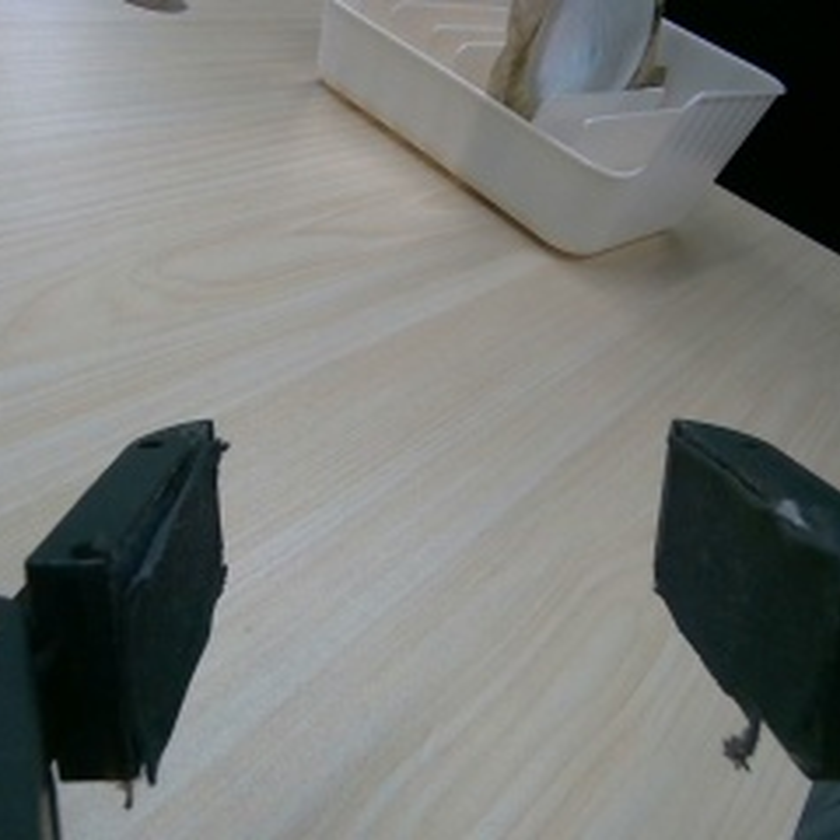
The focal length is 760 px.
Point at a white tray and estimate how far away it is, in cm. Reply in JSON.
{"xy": [596, 173], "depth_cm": 34.4}
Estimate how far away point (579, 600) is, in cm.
22.6
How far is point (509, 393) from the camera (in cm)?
29.0
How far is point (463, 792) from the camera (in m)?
0.174
